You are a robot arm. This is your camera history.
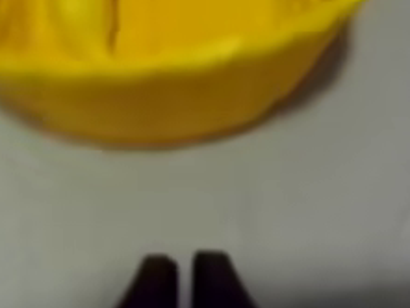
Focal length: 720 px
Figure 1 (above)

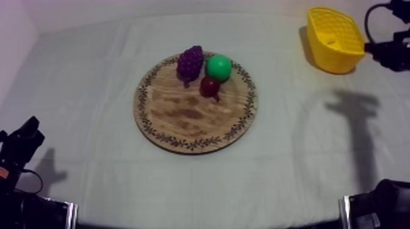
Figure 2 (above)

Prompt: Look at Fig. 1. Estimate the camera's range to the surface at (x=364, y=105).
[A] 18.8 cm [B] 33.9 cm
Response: B

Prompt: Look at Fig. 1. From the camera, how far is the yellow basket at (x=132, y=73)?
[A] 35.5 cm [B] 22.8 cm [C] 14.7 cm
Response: B

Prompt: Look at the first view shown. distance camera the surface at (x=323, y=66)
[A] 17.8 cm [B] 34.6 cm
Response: B

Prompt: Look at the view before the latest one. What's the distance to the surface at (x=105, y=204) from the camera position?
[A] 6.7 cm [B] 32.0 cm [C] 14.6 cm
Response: B

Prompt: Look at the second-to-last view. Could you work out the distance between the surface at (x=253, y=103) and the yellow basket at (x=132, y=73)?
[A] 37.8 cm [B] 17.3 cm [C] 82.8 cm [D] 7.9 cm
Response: D

